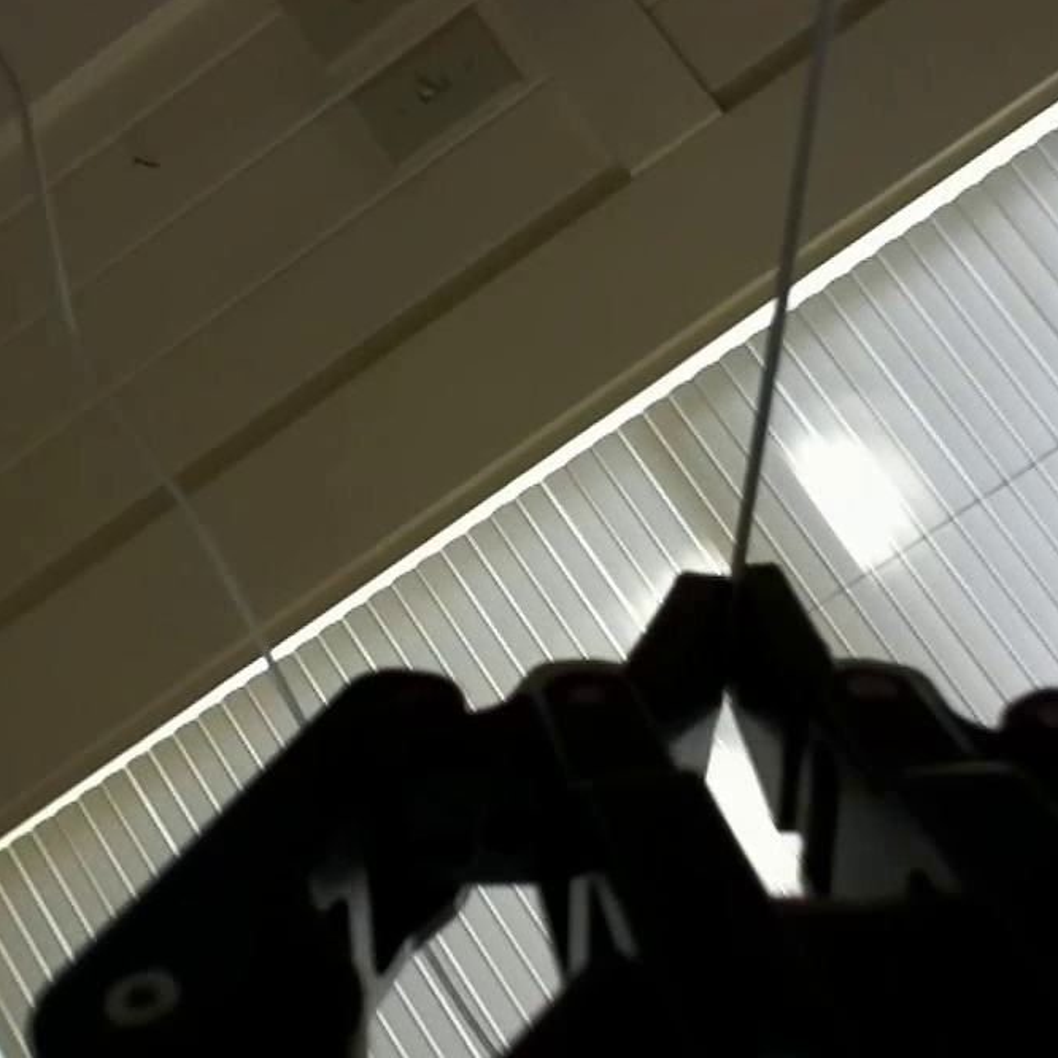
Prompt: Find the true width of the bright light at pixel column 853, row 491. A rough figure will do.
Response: ~51 millimetres

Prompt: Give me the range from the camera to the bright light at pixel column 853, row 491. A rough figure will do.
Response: ~790 millimetres

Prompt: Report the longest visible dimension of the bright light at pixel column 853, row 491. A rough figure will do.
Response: ~90 millimetres

